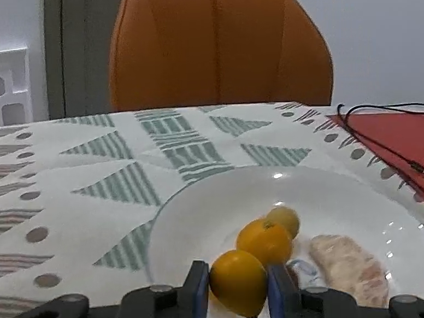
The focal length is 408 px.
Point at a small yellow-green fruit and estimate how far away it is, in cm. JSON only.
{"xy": [282, 219], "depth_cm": 29.5}
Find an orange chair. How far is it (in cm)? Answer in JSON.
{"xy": [219, 45], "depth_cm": 78.8}
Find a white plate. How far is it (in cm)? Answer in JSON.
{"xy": [353, 203], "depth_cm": 32.6}
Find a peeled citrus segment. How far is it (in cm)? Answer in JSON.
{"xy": [346, 269], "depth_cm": 27.0}
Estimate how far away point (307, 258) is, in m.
0.298
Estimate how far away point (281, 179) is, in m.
0.335
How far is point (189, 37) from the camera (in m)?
0.731
